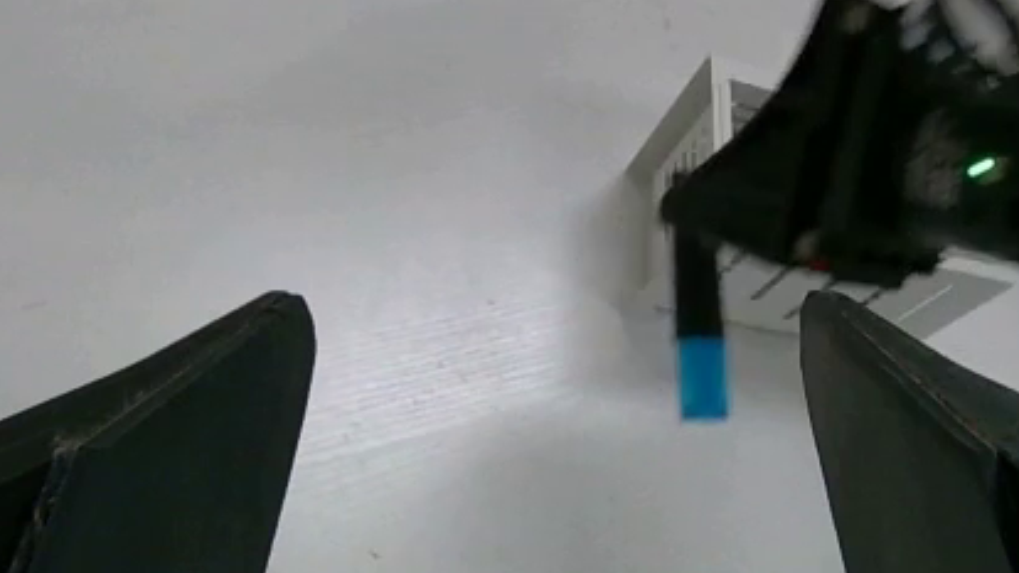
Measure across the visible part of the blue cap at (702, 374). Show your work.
Actual span ≈ 3.3 cm
Opposite edges: (701, 335), (704, 418)
Apparent span = √((704 − 701)² + (418 − 335)²) = 83 px
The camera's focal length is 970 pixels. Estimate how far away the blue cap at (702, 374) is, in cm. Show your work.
Distance from the camera = focal length × actual span ÷ apparent span = 970 × 3.3 ÷ 83 = 38.6 cm
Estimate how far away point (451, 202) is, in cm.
58.5
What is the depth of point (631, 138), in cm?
65.8
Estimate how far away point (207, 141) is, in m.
0.551
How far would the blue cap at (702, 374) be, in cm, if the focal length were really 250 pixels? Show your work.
Distance from the camera = focal length × actual span ÷ apparent span = 250 × 3.3 ÷ 83 = 9.9 cm
